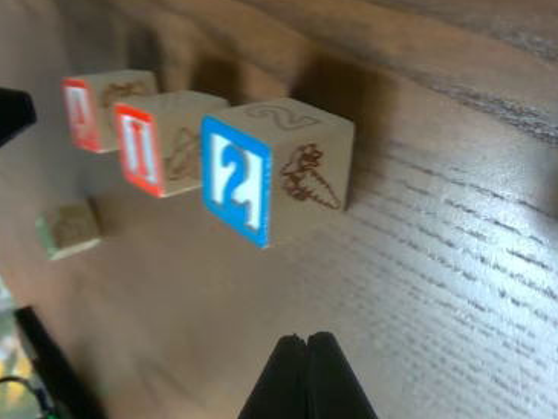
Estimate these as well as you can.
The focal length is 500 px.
Find the depth of the spot at pixel 74,234.
That's 32.6 cm.

how far apart the spot at pixel 360,133 and the spot at pixel 23,214
It's about 47.9 cm.

Out of the spot at pixel 171,75 and the spot at pixel 22,305, which one is the farther away?
The spot at pixel 22,305 is deeper.

Estimate how far from the lens the spot at pixel 360,133 is.
13.3 cm.

i need the depth for the spot at pixel 246,5
About 15.3 cm.

depth check: the spot at pixel 23,214 vs the spot at pixel 522,31, which is farther
The farther one is the spot at pixel 23,214.

distance the spot at pixel 22,305 and the spot at pixel 74,234
roughly 45.9 cm

